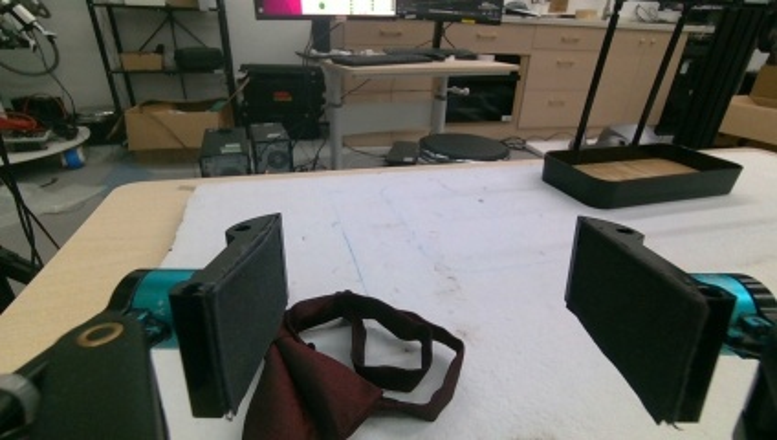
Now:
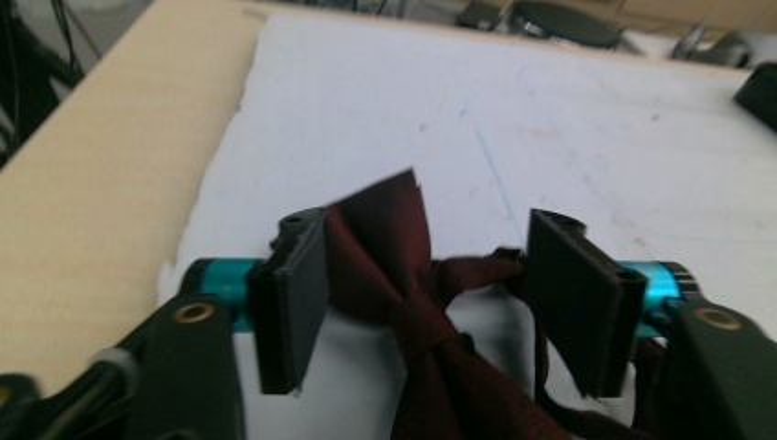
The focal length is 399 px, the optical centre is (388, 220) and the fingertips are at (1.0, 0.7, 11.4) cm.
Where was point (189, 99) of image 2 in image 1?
[135, 252]
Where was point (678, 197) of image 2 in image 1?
[486, 246]
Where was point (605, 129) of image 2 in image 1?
[441, 214]
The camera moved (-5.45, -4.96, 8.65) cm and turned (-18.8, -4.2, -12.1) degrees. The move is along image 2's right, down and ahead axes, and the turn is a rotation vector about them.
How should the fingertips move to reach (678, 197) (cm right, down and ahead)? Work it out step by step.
Match in image 1: (486, 246)
Lens distortion: small
Without the rotation = (486, 246) rotated by (18.8, 4.2, 12.1) degrees = (527, 137)
Parallax in x = 527 - 678 = -151 px
Pixels from centre = 527 - 388 = 139 px
Depth = (focal length * move right - pixels from centre * move ahead) / parallax = (399 * (-5.45) - 139 * 8.65) / (-151) = (-2174.55 - 1202.35) / (-151) = -3376.9 / (-151) = 22.4 cm
Right of the camera: about 16.5 cm
Down from the camera: about -1.3 cm
Offset = (right, down, depth) - fingertips = (16.5, -1.3, 22.4) - (1.0, 0.7, 11.4) = (15.5, -2.0, 11.0) cm
Would closing now pinch that exact spot? no
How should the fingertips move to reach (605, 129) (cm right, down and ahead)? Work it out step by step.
Match in image 1: (441, 214)
Lens distortion: small
Without the rotation = (441, 214) rotated by (18.8, 4.2, 12.1) degrees = (490, 93)
Parallax in x = 490 - 605 = -115 px
Pixels from centre = 490 - 388 = 102 px
Depth = (focal length * move right - pixels from centre * move ahead) / parallax = (399 * (-5.45) - 102 * 8.65) / (-115) = (-2174.55 - 882.3) / (-115) = -3056.85 / (-115) = 26.6 cm
Right of the camera = (x - centre x) * depth / focal length = (605 - 388) * 26.6 / 399 = 14.5 cm
Down from the camera = (y - centre y) * depth / focal length = (129 - 220) * 26.6 / 399 = -6.1 cm
Offset = (right, down, depth) - fingertips = (14.5, -6.1, 26.6) - (1.0, 0.7, 11.4) = (13.5, -6.8, 15.2) cm
Would closing now pinch that exact spot? no
